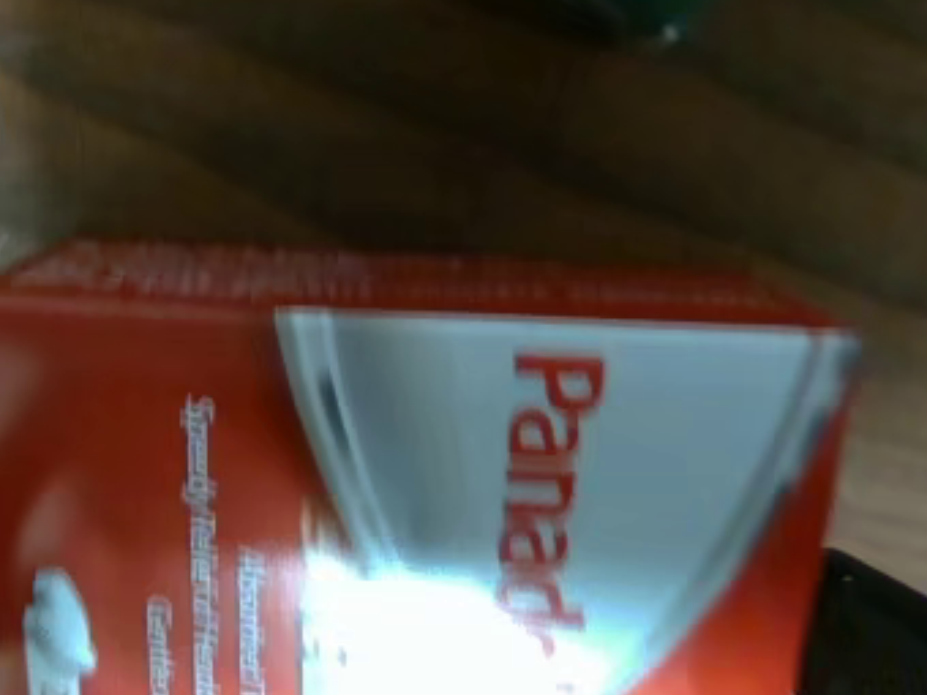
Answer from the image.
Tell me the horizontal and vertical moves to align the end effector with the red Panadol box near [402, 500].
0.7cm right and 1.5cm up

